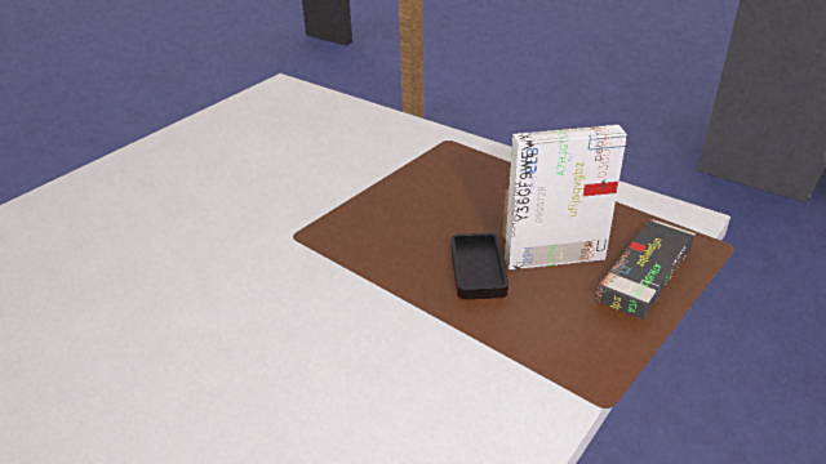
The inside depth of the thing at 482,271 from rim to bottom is 10mm.
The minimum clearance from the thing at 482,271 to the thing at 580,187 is 5mm.
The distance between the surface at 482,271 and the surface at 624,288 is 144mm.
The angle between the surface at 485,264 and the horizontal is 0°.
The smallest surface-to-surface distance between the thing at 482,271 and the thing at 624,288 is 87mm.
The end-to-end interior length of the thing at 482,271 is 87mm.
